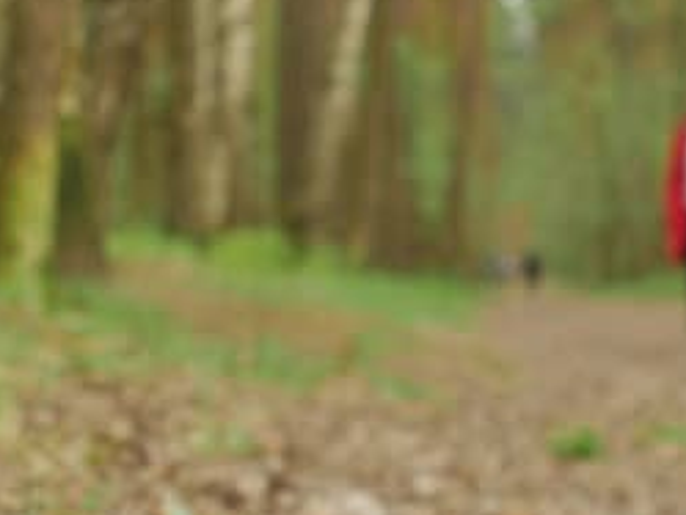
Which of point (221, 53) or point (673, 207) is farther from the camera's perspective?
point (221, 53)

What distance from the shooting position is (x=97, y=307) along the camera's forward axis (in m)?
8.26

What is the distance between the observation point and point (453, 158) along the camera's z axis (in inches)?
945

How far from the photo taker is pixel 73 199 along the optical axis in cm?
935

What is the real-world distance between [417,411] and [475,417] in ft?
0.92

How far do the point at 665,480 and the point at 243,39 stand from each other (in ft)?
39.5

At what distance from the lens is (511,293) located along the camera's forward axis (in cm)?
2648

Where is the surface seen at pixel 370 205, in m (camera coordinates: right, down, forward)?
(0.37, -0.70, 22.47)

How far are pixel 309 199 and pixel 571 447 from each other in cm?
1159

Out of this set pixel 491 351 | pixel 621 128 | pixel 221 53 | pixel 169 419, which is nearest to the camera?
pixel 169 419

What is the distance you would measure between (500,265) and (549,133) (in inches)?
387

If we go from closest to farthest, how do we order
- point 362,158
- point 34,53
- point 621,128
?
point 34,53
point 362,158
point 621,128

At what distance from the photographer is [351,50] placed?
58.7 ft

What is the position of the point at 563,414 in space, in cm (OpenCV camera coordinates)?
(105, 75, 803)

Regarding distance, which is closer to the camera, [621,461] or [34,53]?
[621,461]

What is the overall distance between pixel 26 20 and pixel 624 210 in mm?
32873

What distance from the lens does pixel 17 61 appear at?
810 cm

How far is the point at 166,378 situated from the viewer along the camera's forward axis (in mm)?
6792

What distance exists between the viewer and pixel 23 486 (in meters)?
4.64

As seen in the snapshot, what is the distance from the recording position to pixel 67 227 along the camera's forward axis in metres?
9.54

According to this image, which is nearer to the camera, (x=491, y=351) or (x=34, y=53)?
(x=34, y=53)

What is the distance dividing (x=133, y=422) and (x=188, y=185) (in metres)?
11.5

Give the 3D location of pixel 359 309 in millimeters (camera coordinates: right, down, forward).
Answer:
(119, 379, 12145)
